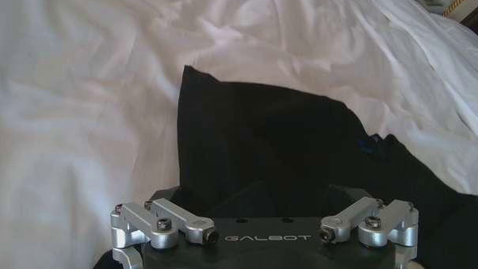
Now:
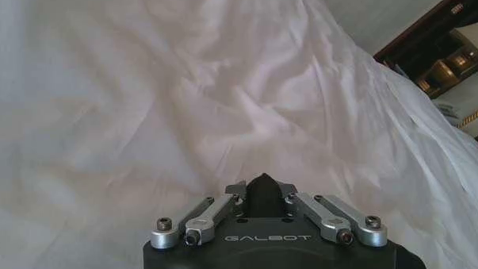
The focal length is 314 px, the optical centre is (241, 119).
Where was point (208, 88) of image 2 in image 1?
[175, 21]
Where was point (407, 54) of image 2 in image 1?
out of view
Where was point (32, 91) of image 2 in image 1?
[64, 40]
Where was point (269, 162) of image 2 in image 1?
[227, 61]
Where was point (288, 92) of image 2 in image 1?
[245, 12]
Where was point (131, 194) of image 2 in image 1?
[138, 87]
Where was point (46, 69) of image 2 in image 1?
[67, 27]
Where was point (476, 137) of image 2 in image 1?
[462, 21]
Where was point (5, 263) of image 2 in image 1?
[85, 118]
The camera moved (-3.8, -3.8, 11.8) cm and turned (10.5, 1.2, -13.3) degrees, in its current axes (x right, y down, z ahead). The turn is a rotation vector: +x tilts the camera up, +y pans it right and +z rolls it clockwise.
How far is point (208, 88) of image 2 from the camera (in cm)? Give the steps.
Same point in image 1: (175, 21)
Lens distortion: small
Without the rotation = (175, 21) rotated by (-10.5, -1.2, 13.3) degrees = (188, 68)
Parallax in x = 188 - 208 = -20 px
Pixels from centre = 188 - 241 = -53 px
Depth = (focal length * move right - pixels from centre * move ahead) / parallax = (314 * (-3.8) - (-53) * 11.8) / (-20) = (-1193.2 - (-625.4)) / (-20) = -567.8 / (-20) = 28.4 cm
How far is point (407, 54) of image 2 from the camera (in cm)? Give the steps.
Same point in image 1: out of view, so can't triangulate
Estimated depth ≈ 332.7 cm
